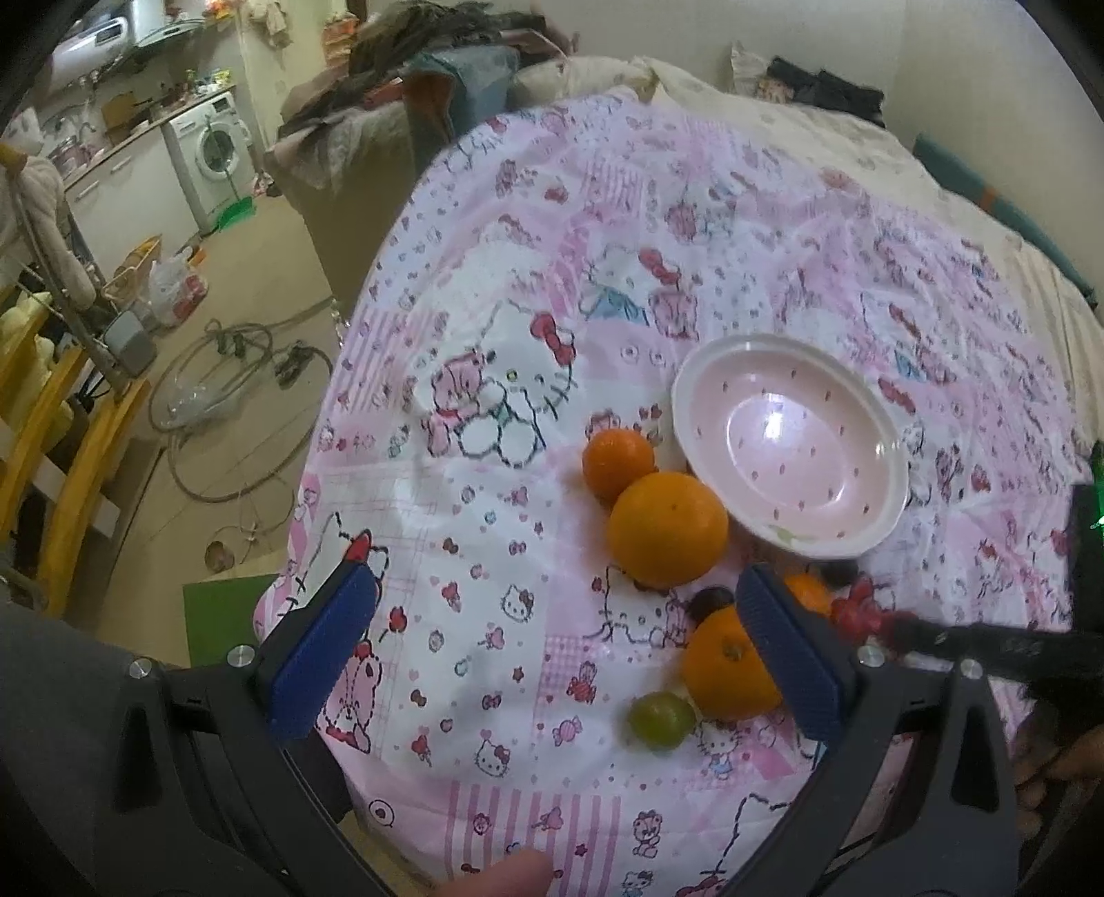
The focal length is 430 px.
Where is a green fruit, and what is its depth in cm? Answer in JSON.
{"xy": [661, 717], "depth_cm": 16.7}
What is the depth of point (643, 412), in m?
0.29
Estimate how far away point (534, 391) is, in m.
0.29
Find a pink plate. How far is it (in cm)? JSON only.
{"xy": [799, 450], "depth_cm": 28.7}
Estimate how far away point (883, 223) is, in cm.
50.0
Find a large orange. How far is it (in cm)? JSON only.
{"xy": [668, 524], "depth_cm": 20.5}
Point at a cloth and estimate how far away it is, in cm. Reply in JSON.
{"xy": [550, 272], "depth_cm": 35.3}
